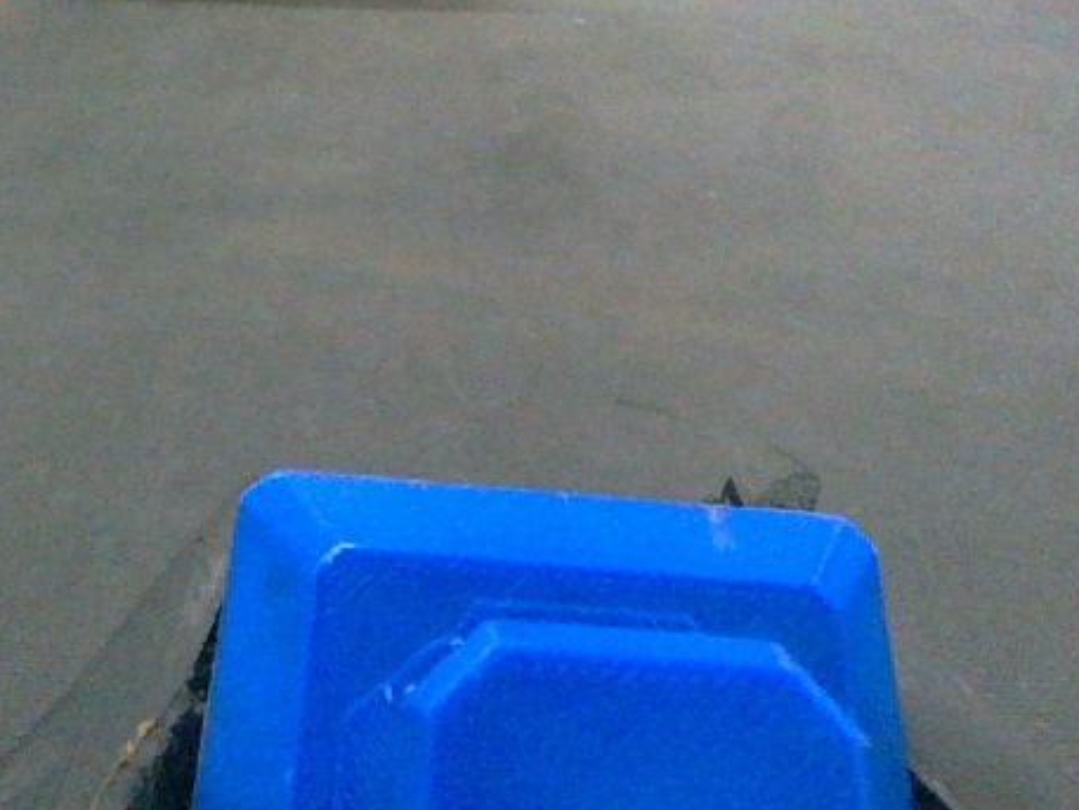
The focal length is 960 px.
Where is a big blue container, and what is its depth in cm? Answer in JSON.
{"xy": [456, 667], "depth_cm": 6.0}
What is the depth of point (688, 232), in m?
0.61
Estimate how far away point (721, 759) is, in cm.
6.1
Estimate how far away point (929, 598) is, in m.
0.36
